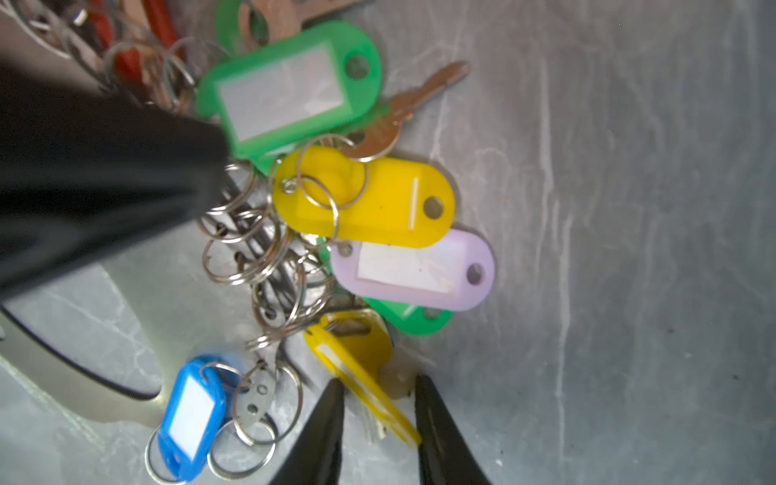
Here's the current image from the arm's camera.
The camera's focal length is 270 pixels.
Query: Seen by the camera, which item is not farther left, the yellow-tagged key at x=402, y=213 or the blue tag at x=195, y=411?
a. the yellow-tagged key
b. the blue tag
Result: a.
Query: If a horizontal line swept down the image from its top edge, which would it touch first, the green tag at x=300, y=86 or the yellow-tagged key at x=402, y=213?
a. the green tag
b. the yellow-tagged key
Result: a.
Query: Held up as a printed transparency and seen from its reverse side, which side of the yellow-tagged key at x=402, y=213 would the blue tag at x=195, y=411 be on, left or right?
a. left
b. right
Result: b.
